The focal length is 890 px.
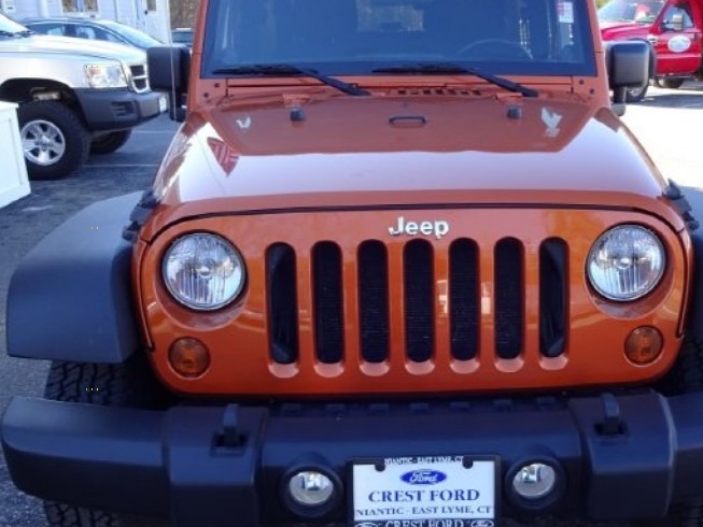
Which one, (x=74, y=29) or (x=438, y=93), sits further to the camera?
(x=74, y=29)

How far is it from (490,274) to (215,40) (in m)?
1.77

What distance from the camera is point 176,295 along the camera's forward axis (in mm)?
2179

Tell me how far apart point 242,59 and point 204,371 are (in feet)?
4.96

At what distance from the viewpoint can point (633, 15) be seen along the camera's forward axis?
16.0 meters

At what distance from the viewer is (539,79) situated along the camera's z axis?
3.25 m

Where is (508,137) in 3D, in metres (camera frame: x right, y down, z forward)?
(0.45, -0.36, 2.53)

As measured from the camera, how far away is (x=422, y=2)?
3.36m

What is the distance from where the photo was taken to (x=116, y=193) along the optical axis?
826cm

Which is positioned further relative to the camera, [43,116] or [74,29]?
[74,29]

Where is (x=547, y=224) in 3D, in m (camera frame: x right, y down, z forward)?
(0.46, -0.09, 2.08)

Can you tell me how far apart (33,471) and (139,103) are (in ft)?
24.7

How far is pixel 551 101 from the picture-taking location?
121 inches

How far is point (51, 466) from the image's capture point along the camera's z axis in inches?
84.0

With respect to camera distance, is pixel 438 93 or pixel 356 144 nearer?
pixel 356 144

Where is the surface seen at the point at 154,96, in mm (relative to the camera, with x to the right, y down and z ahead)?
(-2108, -1802, 9800)

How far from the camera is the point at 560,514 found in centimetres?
208

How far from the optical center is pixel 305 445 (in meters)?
2.03

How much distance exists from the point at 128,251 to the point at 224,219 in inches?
12.2

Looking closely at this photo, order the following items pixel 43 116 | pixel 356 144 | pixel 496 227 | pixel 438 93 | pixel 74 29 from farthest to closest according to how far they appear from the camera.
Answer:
pixel 74 29 → pixel 43 116 → pixel 438 93 → pixel 356 144 → pixel 496 227

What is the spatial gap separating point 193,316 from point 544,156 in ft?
3.29

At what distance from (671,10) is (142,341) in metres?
15.7

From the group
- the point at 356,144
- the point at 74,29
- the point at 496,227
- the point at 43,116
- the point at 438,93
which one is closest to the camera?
the point at 496,227
